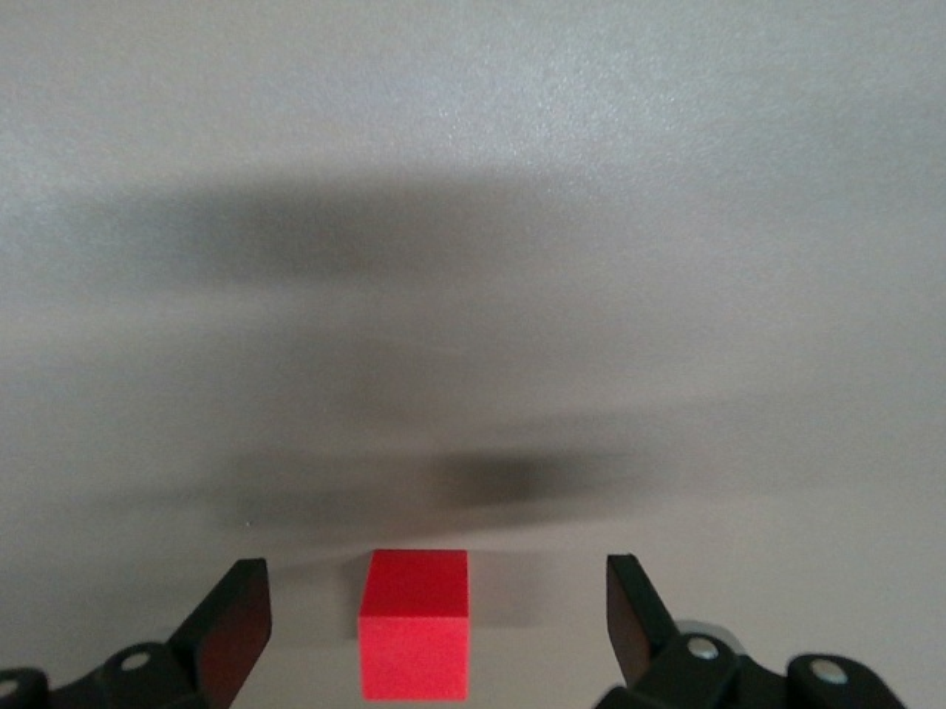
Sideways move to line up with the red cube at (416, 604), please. Left: 0.9 centimetres
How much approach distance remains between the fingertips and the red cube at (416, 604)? Approximately 2.1 centimetres
